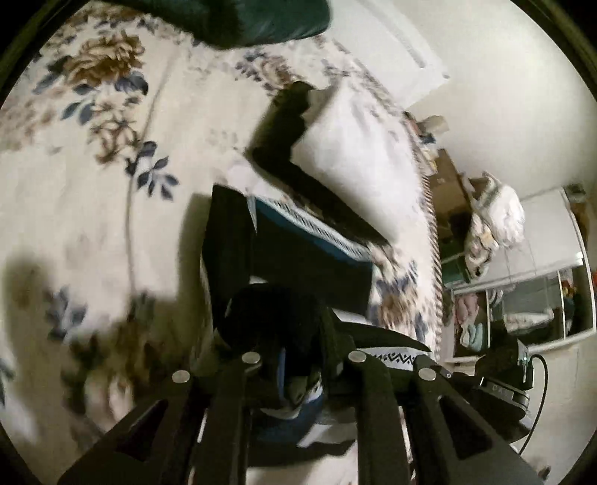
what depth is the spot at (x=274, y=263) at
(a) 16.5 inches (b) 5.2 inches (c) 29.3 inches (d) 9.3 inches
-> d
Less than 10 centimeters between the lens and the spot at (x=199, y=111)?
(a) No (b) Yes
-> a
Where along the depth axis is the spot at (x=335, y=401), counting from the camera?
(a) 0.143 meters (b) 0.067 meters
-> b
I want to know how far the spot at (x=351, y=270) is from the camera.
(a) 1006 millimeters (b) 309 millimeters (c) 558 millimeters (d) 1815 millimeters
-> b
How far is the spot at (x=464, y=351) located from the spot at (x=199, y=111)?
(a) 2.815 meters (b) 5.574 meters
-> a
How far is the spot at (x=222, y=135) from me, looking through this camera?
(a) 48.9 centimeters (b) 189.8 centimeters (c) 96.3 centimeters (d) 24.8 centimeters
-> d
